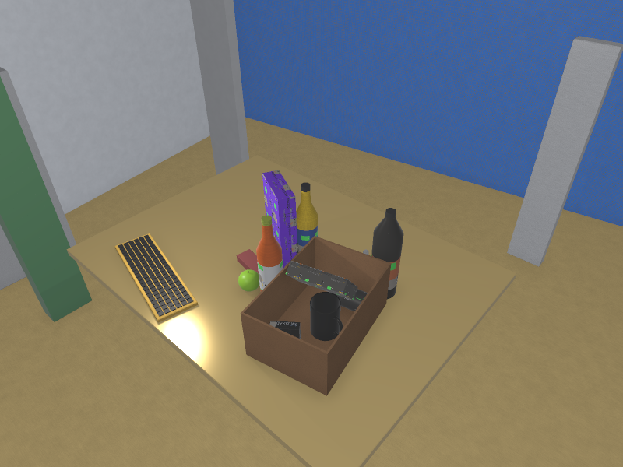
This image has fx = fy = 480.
Operator: Any idea how far the box at pixel <322, 280> is from point <183, 390> in metres? Just the number.
Robot: 1.39
Operator: Compute the depth of the bottle at pixel <268, 254> in camera coordinates. Measure in metres. Just the number.
Robot: 1.39
Operator: Give me the range from the camera to the box at pixel <322, 280>. Measure in metres. Just the number.
Robot: 1.30
